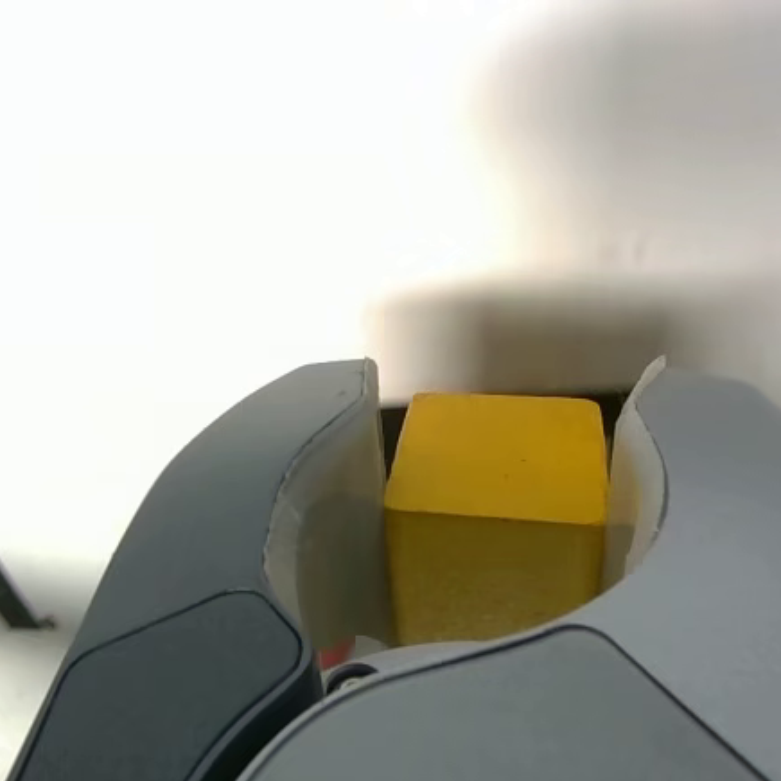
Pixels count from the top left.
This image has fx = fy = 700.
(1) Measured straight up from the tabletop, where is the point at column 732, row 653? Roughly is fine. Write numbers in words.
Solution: fourteen centimetres
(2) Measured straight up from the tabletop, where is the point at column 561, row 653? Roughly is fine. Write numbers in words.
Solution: fourteen centimetres
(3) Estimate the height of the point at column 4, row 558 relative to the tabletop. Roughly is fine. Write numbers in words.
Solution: zero centimetres
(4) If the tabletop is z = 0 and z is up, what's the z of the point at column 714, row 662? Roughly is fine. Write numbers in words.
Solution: fourteen centimetres
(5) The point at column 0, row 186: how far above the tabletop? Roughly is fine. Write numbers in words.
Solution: zero centimetres
